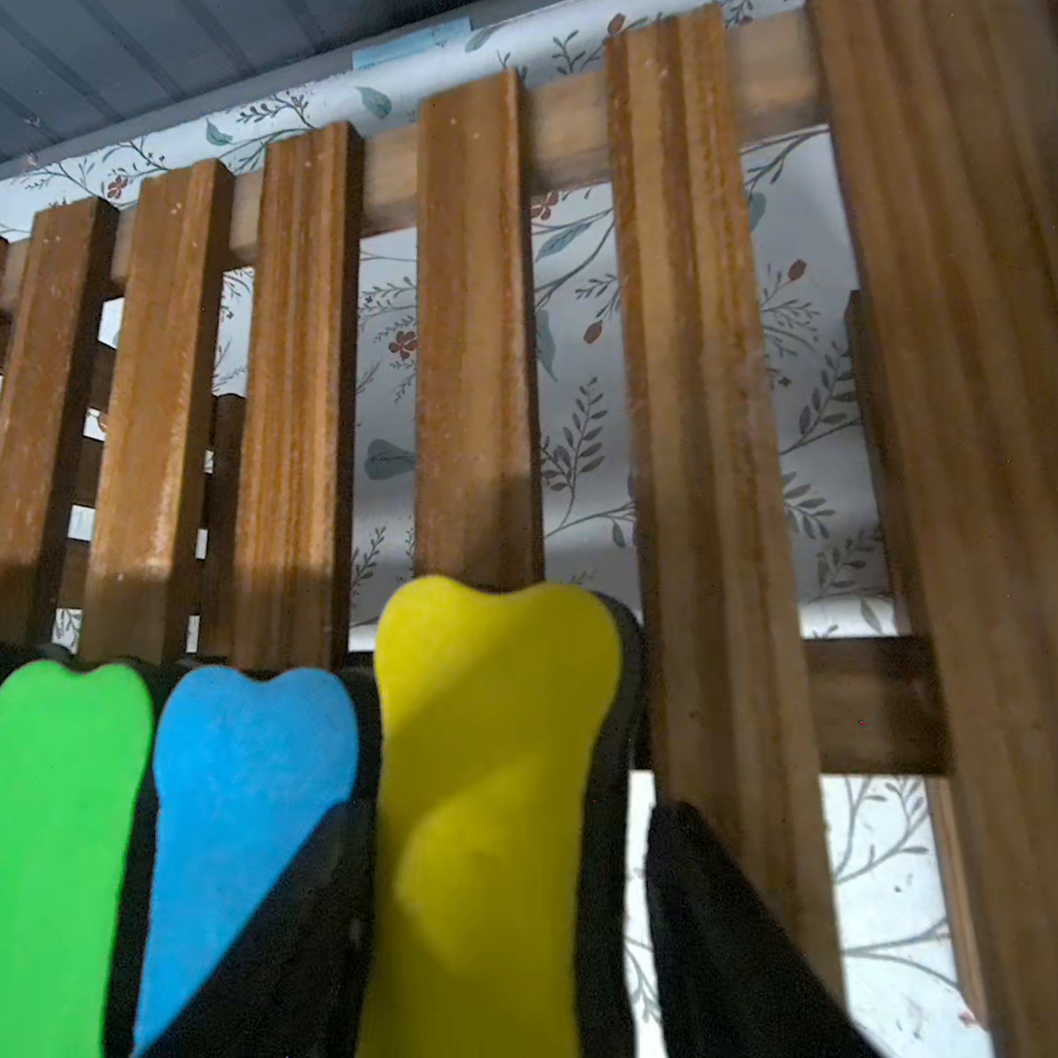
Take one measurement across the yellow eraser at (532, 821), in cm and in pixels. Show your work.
Physical size ≈ 3.4 cm
Edges: (377, 816), (626, 825)
Size in pixels = sqrt((626 - 377)^2 + (825 - 816)^2) = 249 px
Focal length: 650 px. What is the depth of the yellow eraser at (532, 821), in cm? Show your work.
Distance from the camera = focal length * physical size / size in pixels = 650 * 3.4 / 249 = 8.9 cm
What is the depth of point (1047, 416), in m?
0.094
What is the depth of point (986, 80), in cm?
10.9
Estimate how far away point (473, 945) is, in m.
0.082
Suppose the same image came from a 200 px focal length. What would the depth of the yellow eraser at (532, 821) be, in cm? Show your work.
Distance from the camera = focal length * physical size / size in pixels = 200 * 3.4 / 249 = 2.7 cm
